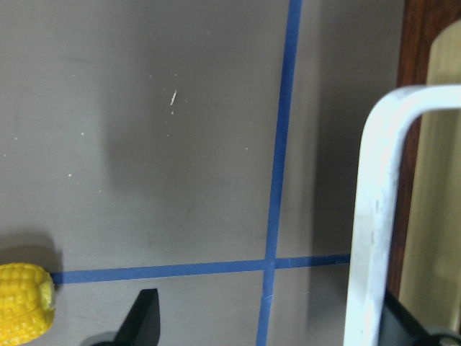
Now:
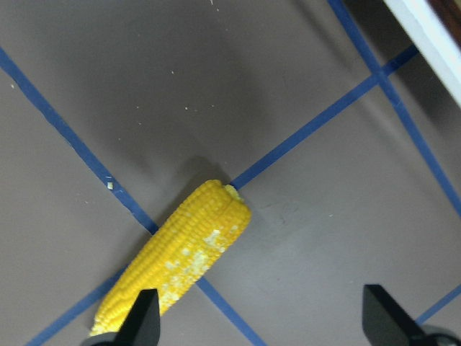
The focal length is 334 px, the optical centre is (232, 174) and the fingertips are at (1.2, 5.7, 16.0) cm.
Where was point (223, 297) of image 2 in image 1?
out of view
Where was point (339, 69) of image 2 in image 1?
[241, 237]
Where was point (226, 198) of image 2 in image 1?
[29, 304]
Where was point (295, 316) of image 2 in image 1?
out of view
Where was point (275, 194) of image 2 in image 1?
[97, 310]
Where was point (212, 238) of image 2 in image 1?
out of view
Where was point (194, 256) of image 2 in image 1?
out of view
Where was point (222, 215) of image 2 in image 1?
[9, 322]
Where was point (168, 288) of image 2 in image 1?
out of view
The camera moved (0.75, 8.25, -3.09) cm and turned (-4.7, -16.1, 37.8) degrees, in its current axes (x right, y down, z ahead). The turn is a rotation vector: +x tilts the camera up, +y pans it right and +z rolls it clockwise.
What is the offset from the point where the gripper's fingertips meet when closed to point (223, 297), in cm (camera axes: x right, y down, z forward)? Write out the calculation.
Match in image 1: out of view, so can't triangulate
Depth by eye ≈ 31.6 cm
Right of the camera = (x - centre x) · depth / focal length = (223 - 232) · 31.6 / 334 = -0.9 cm
Down from the camera = (y - centre y) · depth / focal length = (297 - 174) · 31.6 / 334 = 11.6 cm
Offset = (right, down, depth) - fingertips = (-0.9, 11.6, 31.6) - (1.2, 5.7, 16.0) = (-2.1, 5.9, 15.6) cm
Between the fingers? no
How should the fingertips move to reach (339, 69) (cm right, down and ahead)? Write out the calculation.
Match in image 1: (241, 237)
Lens distortion: small
Without the rotation = (241, 237) rotated by (4.7, 16.1, -37.8) degrees = (361, 163)
Disparity in y = 163 - 69 = 94 px
Pixels from centre = 163 - 174 = -11 px
Depth = (focal length · move down - pixels from centre · move ahead) / disparity = (334 · 8.25 - (-11) · (-3.09)) / 94 = (2755.5 - 33.99) / 94 = 2721.51 / 94 = 29.0 cm
Right of the camera = (x - centre x) · depth / focal length = (339 - 232) · 29.0 / 334 = 9.3 cm
Down from the camera = (y - centre y) · depth / focal length = (69 - 174) · 29.0 / 334 = -9.1 cm
Offset = (right, down, depth) - fingertips = (9.3, -9.1, 29.0) - (1.2, 5.7, 16.0) = (8.1, -14.8, 13.0) cm
Between the fingers? no
